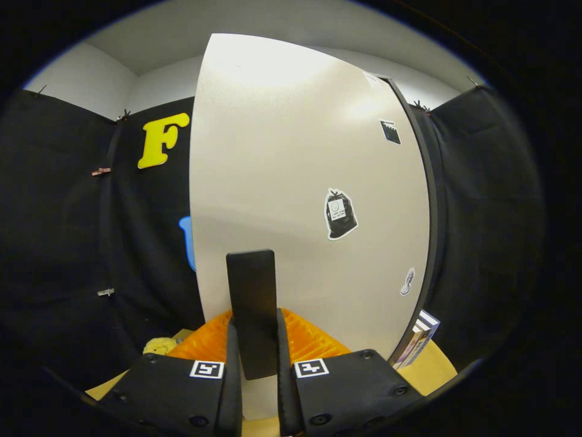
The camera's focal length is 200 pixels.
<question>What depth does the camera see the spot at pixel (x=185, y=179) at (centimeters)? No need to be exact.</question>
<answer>It's about 73 centimeters away.</answer>
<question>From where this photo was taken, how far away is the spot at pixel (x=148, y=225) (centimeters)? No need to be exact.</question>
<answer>Depth: 69 centimeters.</answer>
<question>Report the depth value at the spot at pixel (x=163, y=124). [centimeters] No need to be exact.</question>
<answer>72 centimeters, roughly.</answer>
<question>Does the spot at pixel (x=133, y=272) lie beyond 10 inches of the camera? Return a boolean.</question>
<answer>True</answer>
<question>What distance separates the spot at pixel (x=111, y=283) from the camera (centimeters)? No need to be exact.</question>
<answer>That's 61 centimeters.</answer>
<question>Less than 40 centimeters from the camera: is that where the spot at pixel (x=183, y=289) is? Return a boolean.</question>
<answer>False</answer>
